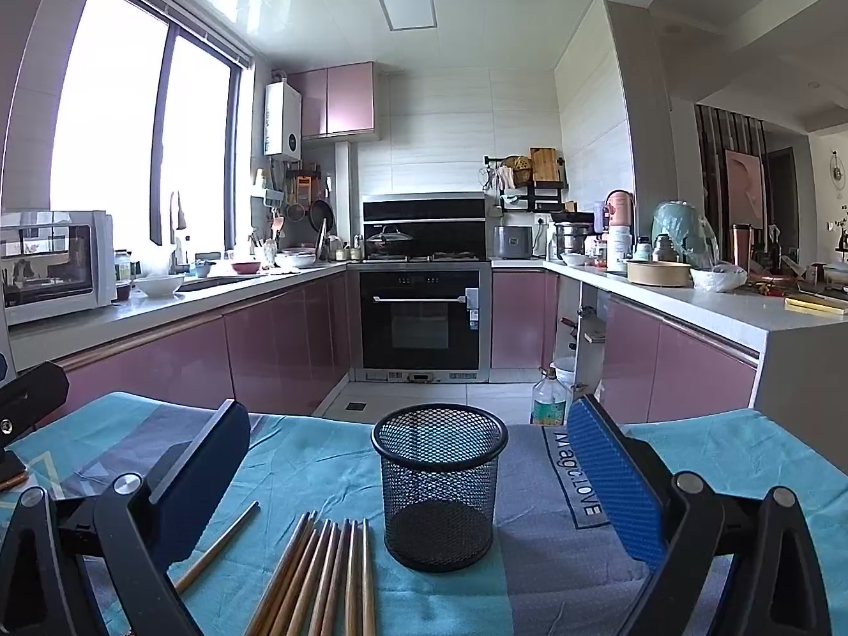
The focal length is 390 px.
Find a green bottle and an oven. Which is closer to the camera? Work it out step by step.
Green bottle: pixel (548, 401), depth ≈ 166.7 cm
Oven: pixel (421, 318), depth ≈ 242.9 cm
Depths: 166.7 < 242.9
Closer: green bottle
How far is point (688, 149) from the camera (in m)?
2.511
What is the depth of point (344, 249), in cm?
272.9
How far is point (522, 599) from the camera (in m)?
0.183
